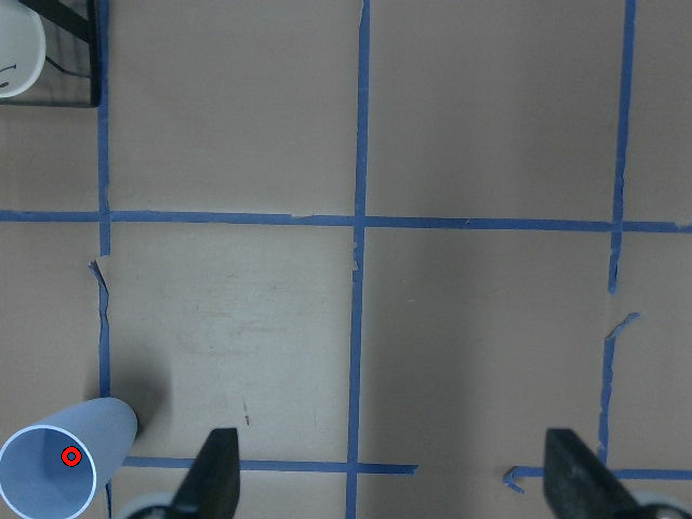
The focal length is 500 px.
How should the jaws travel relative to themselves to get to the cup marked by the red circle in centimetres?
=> Along the gripper's own axes, the cup marked by the red circle is offset from the fingertips by 26.2 cm left, 14.9 cm down and 27.6 cm forward.
